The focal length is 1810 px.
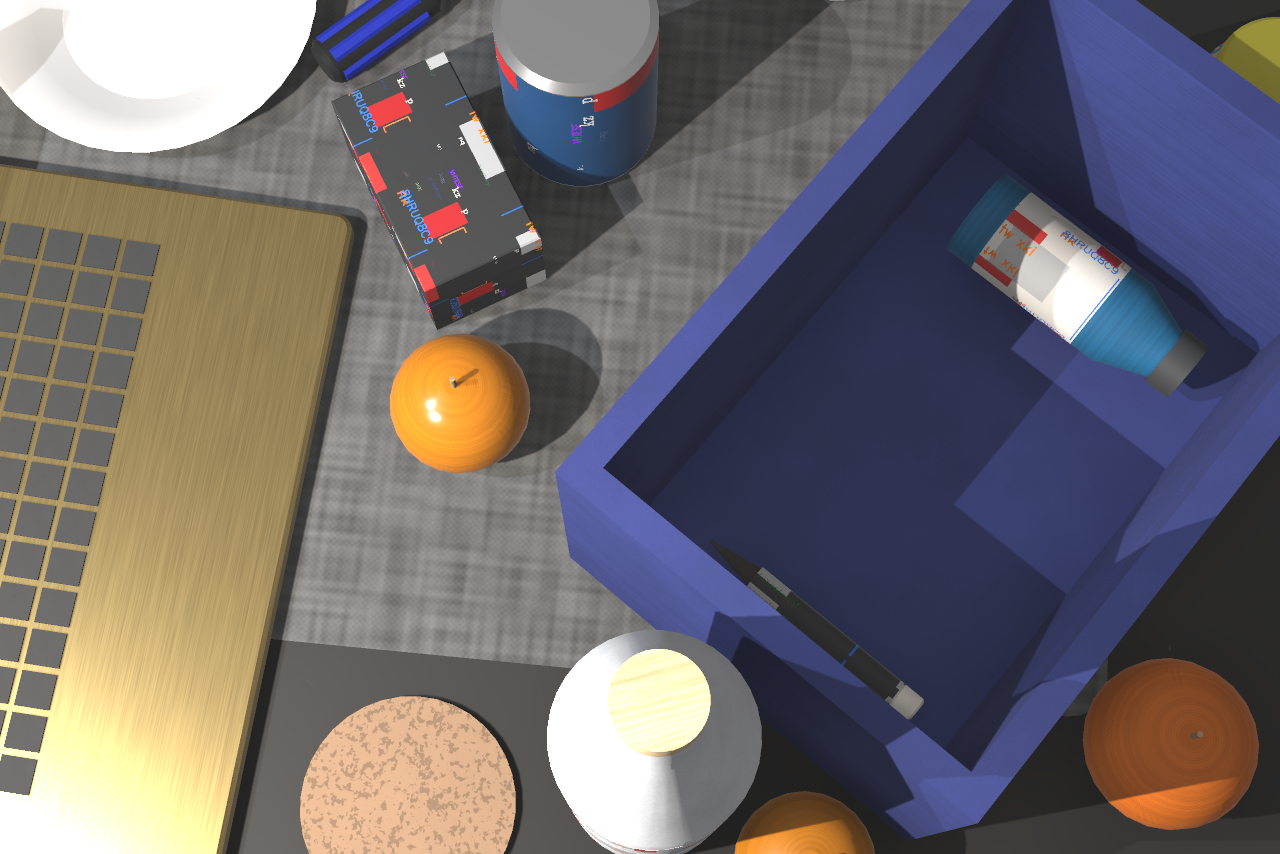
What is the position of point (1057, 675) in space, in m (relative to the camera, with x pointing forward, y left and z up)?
(0.660, -0.152, -0.091)

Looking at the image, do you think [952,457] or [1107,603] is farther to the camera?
[952,457]

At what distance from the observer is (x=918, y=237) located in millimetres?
882

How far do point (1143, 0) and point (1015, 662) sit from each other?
1.151 ft

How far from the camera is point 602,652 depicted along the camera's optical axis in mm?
636

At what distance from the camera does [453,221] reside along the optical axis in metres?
0.825

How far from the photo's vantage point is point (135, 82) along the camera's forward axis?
900 mm

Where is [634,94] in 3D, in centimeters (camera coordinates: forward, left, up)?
(81.1, 0.2, 14.9)

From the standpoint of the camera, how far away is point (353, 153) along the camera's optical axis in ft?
2.834

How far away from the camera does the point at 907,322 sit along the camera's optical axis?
870 millimetres

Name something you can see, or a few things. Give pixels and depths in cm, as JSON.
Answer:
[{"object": "can", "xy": [578, 84], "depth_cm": 78.6}, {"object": "box", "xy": [441, 189], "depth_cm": 82.9}]

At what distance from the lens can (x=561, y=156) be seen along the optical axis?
2.800 feet

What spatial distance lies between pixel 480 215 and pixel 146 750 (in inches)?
11.16

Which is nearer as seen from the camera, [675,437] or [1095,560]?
[675,437]

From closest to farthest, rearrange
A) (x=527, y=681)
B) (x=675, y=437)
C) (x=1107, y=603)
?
1. (x=1107, y=603)
2. (x=675, y=437)
3. (x=527, y=681)

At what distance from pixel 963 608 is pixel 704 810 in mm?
257

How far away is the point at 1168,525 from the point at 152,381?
18.35 inches

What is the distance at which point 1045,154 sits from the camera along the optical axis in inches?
33.67
